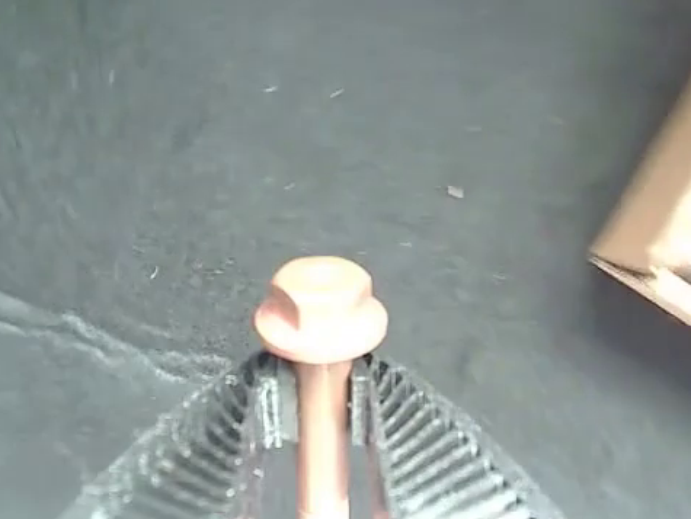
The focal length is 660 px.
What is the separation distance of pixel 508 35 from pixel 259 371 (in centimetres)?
11.5

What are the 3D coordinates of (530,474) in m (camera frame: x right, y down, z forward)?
(0.056, 0.065, 0.197)

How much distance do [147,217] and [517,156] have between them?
0.333 ft

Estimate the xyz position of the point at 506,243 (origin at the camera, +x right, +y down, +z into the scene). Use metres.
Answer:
(0.046, -0.005, 0.186)

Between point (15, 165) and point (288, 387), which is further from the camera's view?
point (15, 165)

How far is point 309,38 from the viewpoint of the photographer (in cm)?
17.3

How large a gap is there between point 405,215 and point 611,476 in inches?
4.07

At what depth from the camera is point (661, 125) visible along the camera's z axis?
0.603 ft

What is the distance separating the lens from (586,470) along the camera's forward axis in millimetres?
198

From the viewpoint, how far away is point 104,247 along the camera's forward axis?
0.588 ft

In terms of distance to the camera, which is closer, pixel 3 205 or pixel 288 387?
pixel 288 387

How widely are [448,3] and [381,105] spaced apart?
0.031 meters

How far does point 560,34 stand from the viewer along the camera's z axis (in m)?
0.178

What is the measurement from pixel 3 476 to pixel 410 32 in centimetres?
16.4

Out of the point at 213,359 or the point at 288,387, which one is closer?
the point at 288,387

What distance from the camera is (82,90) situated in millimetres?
172

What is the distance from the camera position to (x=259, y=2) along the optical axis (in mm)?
171

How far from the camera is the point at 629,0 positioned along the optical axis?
0.177 m

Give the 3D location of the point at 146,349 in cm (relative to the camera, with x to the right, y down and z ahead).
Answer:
(-5.4, 2.5, 18.4)

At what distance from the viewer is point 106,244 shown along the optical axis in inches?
7.05

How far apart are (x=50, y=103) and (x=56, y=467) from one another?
0.323 ft
